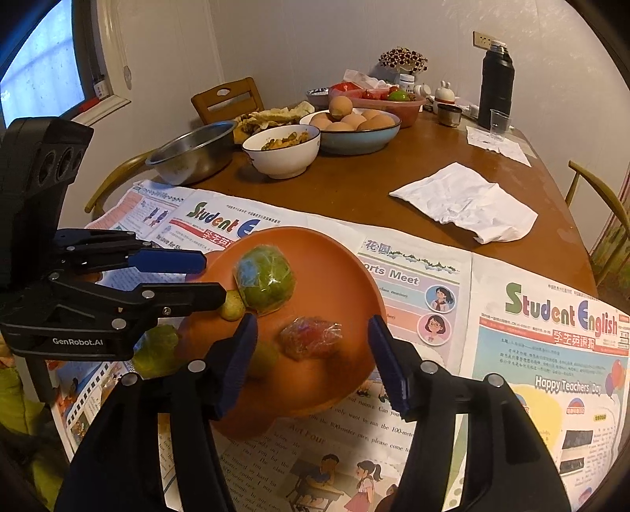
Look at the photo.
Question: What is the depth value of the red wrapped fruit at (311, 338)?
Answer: 13.5 centimeters.

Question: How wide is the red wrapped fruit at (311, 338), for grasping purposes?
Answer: 2.6 centimeters.

